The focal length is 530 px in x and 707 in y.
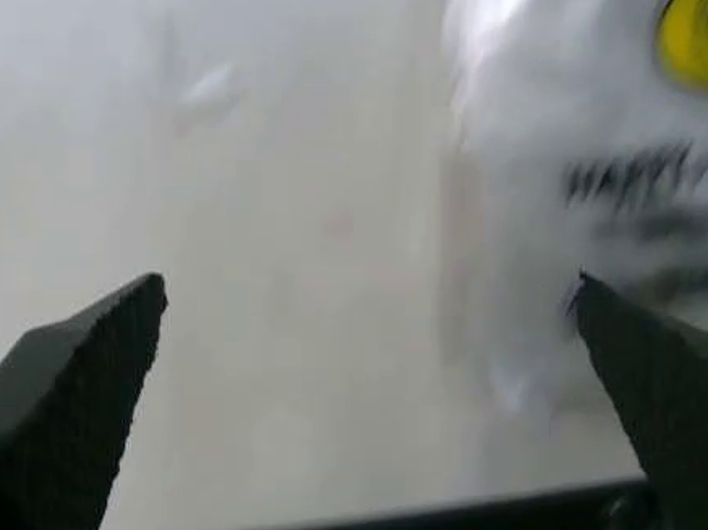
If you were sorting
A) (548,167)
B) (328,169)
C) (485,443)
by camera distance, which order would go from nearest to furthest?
(548,167)
(328,169)
(485,443)

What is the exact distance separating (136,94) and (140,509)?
0.30 metres

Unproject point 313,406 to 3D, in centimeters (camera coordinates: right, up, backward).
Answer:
(-3.6, -9.5, -46.7)

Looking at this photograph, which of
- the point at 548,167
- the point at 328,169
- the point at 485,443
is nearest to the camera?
the point at 548,167

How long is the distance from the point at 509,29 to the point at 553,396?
186 millimetres

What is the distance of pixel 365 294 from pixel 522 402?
0.14 metres

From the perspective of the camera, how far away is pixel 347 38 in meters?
0.37

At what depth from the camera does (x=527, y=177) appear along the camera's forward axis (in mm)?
328

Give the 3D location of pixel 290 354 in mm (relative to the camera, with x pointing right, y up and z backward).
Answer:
(-54, -58, -448)

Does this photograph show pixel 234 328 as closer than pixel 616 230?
No

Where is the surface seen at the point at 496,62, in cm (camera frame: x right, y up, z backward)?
(8.3, 8.8, -31.5)

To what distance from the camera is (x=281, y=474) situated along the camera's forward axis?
0.49 metres

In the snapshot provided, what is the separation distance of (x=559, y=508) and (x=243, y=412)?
316 millimetres

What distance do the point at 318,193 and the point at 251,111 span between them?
0.07 meters

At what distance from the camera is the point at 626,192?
1.074ft

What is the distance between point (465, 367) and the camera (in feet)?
1.24

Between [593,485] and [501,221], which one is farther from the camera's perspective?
[593,485]

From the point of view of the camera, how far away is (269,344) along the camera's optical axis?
0.44 meters

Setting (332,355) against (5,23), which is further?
(332,355)

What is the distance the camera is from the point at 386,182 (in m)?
0.41

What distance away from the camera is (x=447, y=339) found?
14.66 inches

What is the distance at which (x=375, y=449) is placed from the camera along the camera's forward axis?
0.49m

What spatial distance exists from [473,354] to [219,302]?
20.5 centimetres
